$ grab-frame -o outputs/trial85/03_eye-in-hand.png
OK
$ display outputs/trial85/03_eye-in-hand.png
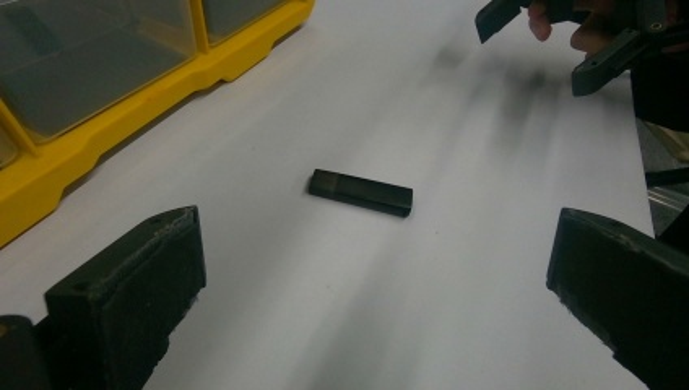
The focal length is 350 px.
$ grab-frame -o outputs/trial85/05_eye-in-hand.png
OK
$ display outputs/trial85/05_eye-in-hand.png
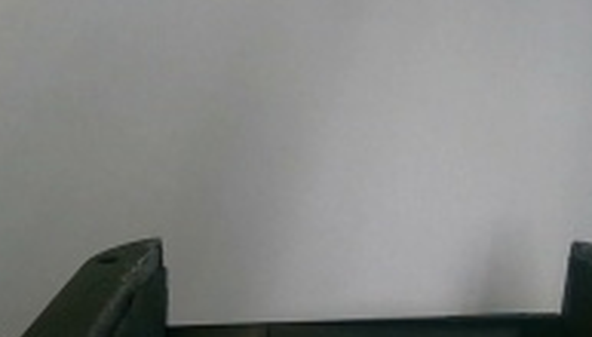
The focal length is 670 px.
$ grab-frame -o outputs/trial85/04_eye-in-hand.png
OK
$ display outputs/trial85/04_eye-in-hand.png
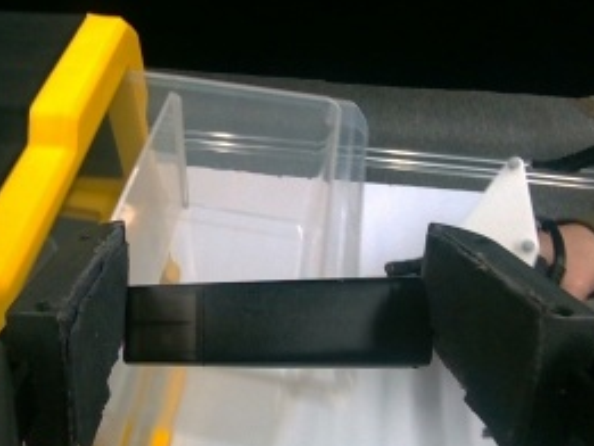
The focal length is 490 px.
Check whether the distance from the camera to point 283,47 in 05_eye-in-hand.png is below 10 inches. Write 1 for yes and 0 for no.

1

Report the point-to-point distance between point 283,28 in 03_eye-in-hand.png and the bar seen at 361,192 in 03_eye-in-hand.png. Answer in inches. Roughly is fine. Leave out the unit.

7

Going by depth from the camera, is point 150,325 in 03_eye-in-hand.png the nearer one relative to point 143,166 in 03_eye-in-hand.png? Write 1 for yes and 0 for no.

1

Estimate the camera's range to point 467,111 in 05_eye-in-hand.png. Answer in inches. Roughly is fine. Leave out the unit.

5

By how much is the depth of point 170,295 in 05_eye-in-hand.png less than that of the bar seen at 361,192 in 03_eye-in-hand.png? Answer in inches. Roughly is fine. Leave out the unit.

4

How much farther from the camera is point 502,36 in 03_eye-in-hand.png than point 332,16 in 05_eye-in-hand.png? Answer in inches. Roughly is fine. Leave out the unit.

10

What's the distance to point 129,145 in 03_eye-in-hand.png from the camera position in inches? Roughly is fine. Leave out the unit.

8

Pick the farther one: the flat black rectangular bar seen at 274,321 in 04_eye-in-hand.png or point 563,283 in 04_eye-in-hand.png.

point 563,283 in 04_eye-in-hand.png

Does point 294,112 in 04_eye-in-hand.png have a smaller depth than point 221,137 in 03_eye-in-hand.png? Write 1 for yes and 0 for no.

1

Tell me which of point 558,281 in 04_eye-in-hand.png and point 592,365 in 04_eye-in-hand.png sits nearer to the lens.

point 592,365 in 04_eye-in-hand.png

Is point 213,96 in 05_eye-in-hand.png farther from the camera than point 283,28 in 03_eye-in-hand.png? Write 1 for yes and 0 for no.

0

